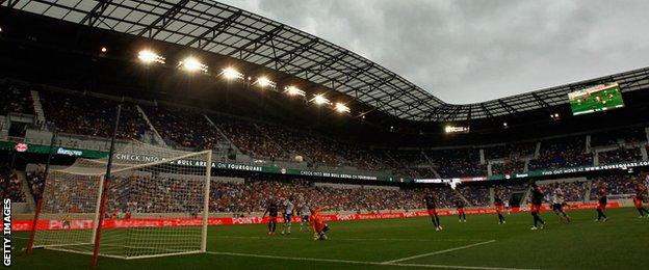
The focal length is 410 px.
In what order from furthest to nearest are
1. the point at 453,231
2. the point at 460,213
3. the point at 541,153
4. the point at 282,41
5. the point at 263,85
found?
the point at 541,153 → the point at 263,85 → the point at 282,41 → the point at 460,213 → the point at 453,231

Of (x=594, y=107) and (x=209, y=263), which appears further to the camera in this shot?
(x=594, y=107)

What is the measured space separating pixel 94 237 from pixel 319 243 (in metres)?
8.43

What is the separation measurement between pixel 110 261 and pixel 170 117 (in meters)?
39.1

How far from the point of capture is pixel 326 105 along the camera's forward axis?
173 ft

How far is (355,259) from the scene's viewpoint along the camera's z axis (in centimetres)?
971

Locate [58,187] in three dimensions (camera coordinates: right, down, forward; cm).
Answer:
(-1138, 225, 1769)

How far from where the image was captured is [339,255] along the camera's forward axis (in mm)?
10531

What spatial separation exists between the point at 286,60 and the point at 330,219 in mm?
16287

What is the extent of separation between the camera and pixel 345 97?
49844 millimetres

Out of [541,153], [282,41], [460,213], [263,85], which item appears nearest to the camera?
[460,213]

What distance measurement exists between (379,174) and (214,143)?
84.9 ft

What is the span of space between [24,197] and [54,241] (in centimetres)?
1892

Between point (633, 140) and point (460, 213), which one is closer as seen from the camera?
point (460, 213)

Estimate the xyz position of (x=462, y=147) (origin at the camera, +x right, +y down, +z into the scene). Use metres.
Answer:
(25.02, 2.36, 75.00)

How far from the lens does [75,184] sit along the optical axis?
1703 cm

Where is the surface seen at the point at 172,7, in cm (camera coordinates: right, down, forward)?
(-1102, -922, 2988)

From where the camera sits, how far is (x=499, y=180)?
66875 mm

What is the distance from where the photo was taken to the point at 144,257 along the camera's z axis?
10.8 m

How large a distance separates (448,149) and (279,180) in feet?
123

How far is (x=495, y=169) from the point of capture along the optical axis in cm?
6719

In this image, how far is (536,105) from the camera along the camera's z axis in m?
57.4

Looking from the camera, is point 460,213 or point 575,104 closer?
point 460,213
